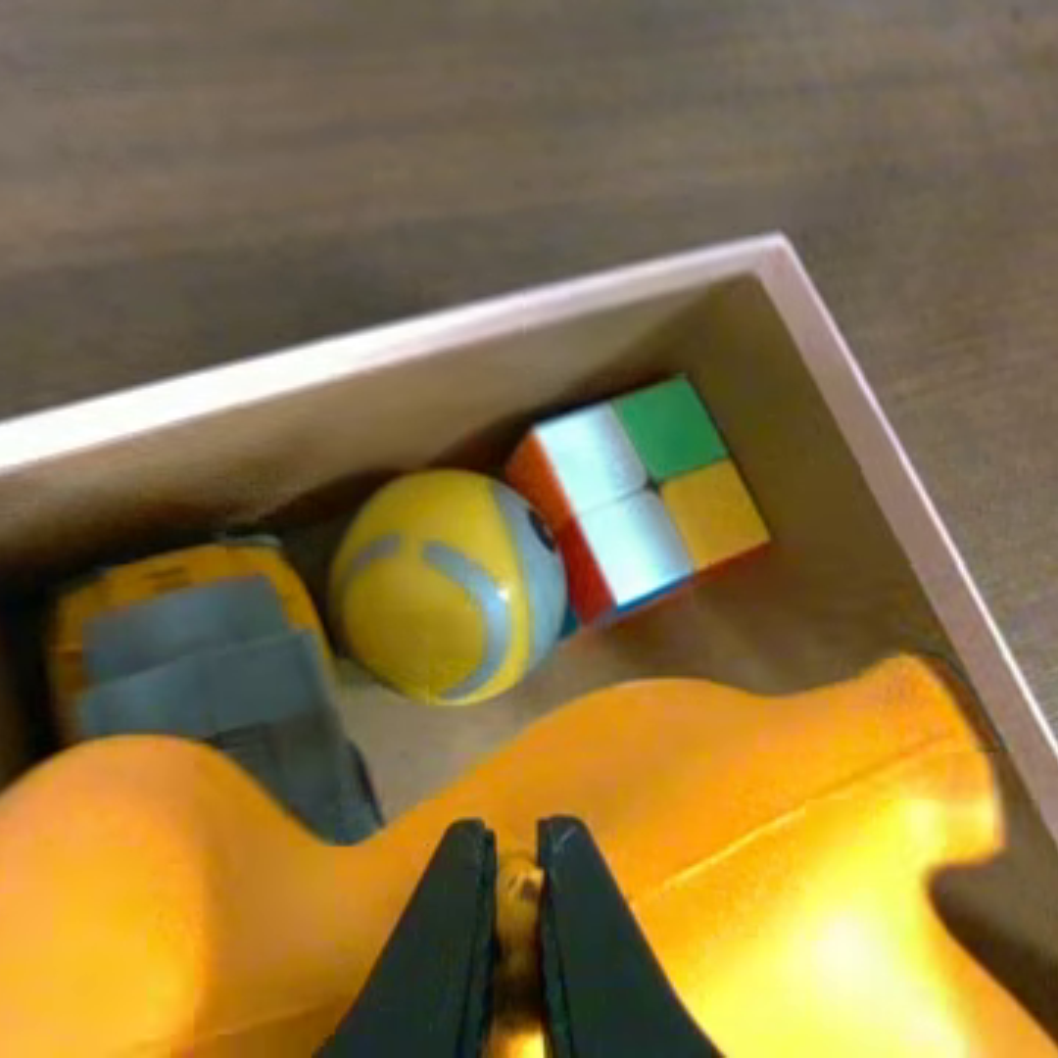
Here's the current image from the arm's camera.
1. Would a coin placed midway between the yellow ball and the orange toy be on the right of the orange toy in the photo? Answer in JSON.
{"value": "yes"}
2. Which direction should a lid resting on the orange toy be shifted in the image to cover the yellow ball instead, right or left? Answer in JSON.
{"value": "right"}
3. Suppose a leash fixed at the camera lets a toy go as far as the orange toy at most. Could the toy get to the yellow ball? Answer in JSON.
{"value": "no"}
